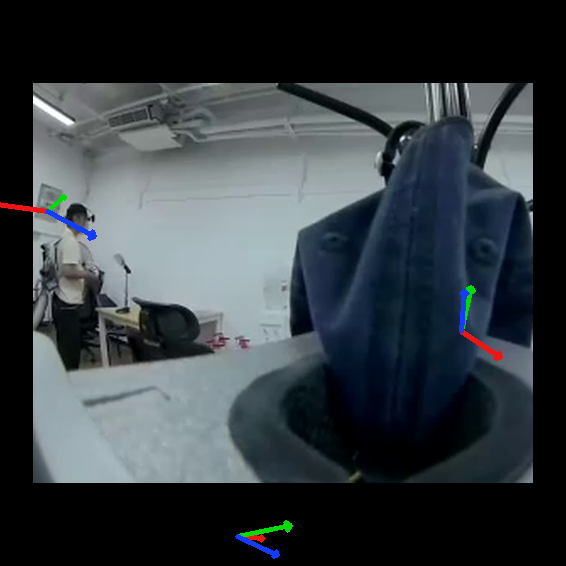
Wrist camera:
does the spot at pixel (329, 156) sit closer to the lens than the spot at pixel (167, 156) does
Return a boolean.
True

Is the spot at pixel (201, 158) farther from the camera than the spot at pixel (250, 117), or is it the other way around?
The spot at pixel (201, 158)

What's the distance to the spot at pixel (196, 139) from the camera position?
3.19 m

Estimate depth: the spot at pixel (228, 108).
2.97 m

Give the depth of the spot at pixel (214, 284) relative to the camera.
3.43 m

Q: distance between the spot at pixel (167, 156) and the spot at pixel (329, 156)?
2.61 m

